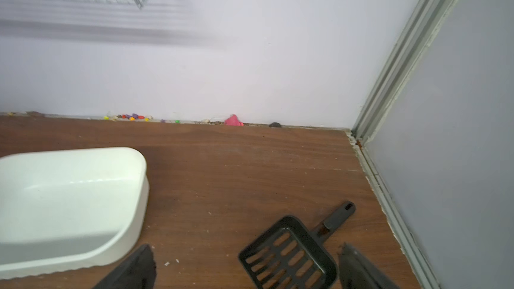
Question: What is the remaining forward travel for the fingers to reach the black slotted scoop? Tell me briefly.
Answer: Close to 13.0 cm.

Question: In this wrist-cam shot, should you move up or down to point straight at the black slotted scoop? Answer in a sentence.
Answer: The gripper should go down.

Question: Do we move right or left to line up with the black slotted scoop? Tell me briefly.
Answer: My answer: right.

